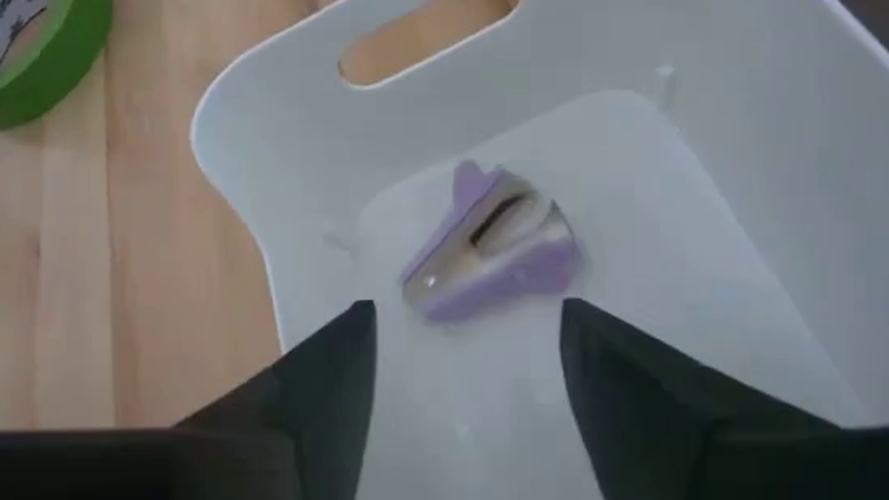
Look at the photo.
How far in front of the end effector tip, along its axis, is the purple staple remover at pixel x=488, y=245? 2.3 in or so.
